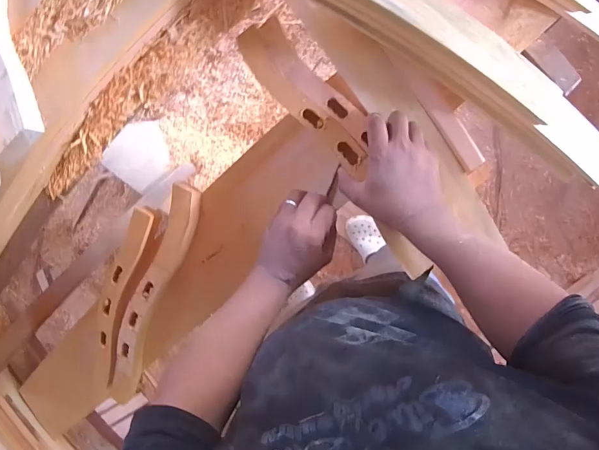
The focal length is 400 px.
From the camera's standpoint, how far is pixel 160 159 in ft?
3.876

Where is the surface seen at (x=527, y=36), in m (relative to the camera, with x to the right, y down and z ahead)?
(0.347, -0.284, 0.481)

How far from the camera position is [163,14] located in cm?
48.6

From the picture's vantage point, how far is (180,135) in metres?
1.288

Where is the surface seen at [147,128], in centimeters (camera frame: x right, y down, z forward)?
(-51.7, -31.7, 124.7)

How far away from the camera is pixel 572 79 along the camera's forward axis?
0.487 metres

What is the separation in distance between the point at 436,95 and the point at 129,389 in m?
0.689

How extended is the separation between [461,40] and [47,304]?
3.108 feet

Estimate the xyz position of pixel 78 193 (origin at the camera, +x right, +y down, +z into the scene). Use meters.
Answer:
(-0.977, -0.123, 1.552)

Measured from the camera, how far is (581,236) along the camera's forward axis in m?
1.293

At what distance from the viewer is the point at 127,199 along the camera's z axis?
143.9cm

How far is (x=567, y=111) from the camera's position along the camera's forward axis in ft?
1.424

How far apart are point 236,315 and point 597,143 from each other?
554 millimetres

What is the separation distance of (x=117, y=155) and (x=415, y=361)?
1.124m

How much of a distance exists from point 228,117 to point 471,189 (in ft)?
3.224

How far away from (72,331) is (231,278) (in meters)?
0.354

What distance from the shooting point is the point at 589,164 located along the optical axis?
46.4 cm

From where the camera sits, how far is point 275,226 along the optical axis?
1.655 feet
